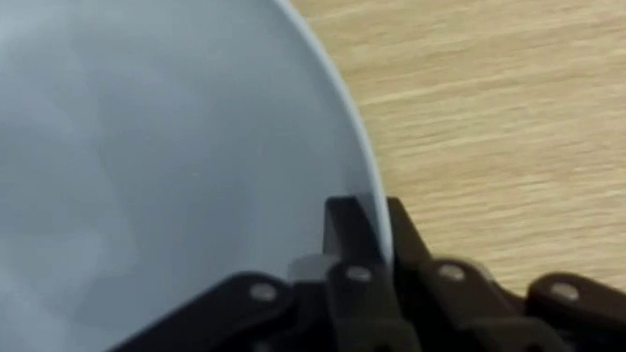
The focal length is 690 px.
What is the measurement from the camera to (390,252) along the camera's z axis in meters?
0.147

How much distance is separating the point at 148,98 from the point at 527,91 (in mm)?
111

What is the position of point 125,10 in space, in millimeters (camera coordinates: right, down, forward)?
(-49, -44, 176)

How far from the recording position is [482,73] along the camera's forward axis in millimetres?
209

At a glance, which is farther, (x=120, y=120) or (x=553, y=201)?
(x=553, y=201)

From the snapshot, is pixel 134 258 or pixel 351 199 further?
pixel 134 258

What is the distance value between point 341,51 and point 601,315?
113 millimetres

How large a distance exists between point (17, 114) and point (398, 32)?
11.3 centimetres

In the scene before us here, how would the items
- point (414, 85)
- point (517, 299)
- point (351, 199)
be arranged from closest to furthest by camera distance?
point (517, 299)
point (351, 199)
point (414, 85)

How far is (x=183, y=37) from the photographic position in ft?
0.582

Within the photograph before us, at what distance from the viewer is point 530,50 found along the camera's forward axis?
207 mm

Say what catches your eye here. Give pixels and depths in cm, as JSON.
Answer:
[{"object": "bowl", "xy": [7, 138], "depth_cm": 19.0}]

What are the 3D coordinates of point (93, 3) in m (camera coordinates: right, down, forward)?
(-0.058, -0.046, 0.175)

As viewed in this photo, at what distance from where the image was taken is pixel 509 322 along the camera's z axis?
0.358 feet

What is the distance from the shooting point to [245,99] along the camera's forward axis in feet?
0.591

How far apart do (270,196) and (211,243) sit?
0.081 ft

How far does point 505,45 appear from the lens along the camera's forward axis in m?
0.207

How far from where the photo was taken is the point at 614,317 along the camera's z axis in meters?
0.119
